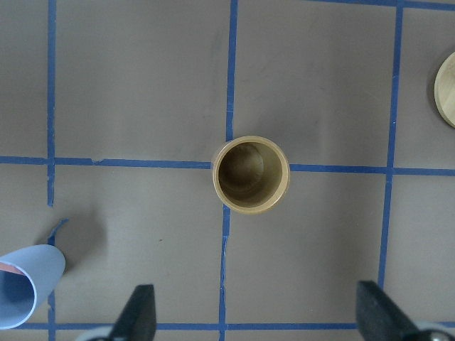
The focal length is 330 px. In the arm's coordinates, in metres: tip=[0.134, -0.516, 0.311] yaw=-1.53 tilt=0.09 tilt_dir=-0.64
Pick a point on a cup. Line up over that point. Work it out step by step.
Cup: pixel (250, 166)
Going straight down, the gripper lands at: (226, 206)
Error right in the picture ~ 0.035 m
Error up in the picture ~ 0.057 m
Picture right, in the arm's axes = (cos(yaw), sin(yaw)) = (cos(-1.53), sin(-1.53)) = (0.041, -0.999)
Picture up, in the arm's axes = (-sin(yaw), cos(yaw)) = (0.999, 0.041)
Move = error right * picture right + error up * picture up = 0.035 * (0.041, -0.999) + 0.057 * (0.999, 0.041) = (0.058, -0.033) m
Target = tip + move = (0.134, -0.516) + (0.058, -0.033) = (0.192, -0.549) m
Length of the move = sqrt(0.058**2 + (-0.033)**2) = 0.067 m
Lined up before moving (within 0.02 m)? 0.067 >= 0.02, so no
